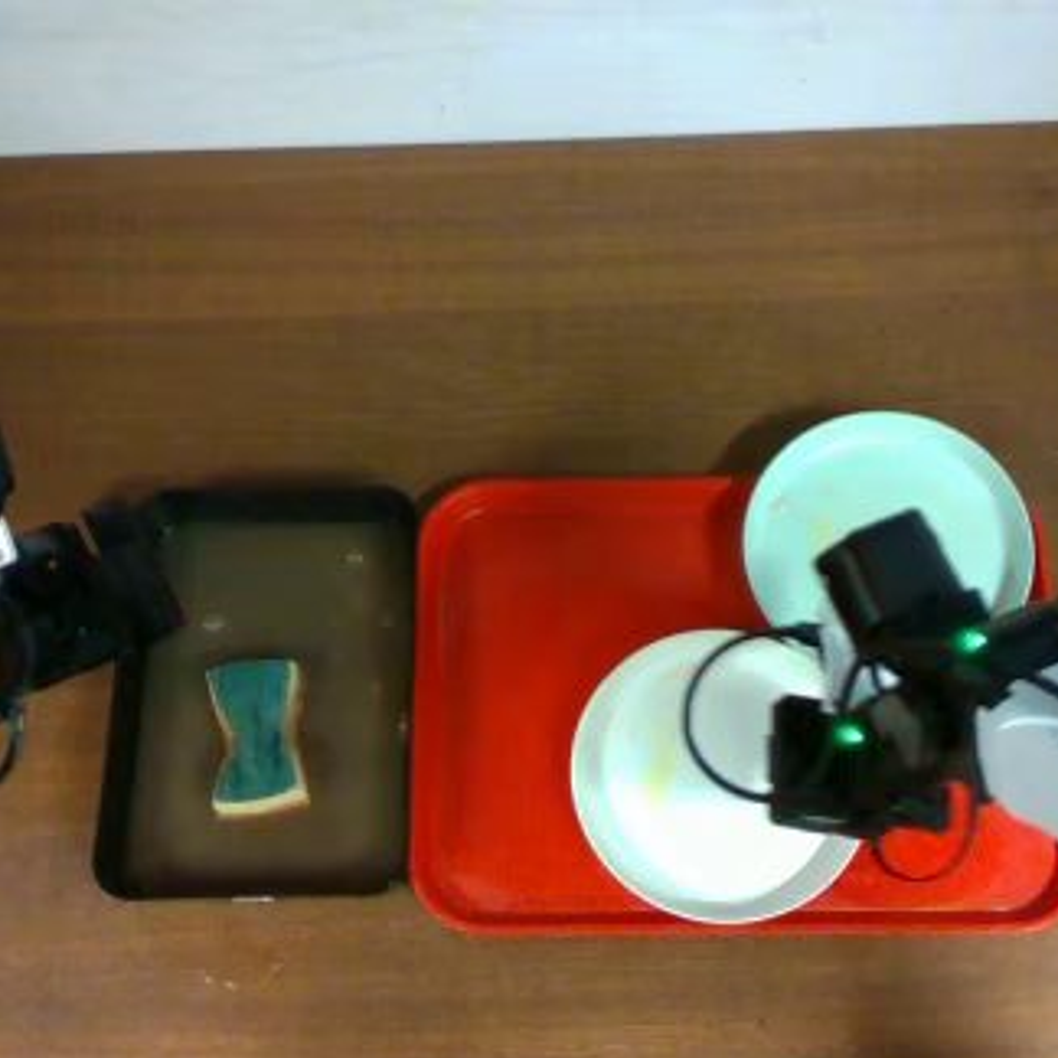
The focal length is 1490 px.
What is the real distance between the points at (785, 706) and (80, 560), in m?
0.365
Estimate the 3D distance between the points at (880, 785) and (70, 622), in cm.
39.4
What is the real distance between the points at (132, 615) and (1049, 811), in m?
0.403
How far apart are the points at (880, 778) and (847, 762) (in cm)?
2.4
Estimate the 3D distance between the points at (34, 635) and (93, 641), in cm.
3.1
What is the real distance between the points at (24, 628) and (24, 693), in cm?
5.1
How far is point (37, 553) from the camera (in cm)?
64.6
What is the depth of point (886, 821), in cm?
78.4
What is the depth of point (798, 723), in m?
0.789
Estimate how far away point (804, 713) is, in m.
0.793
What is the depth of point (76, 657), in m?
0.653
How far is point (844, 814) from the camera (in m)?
0.777
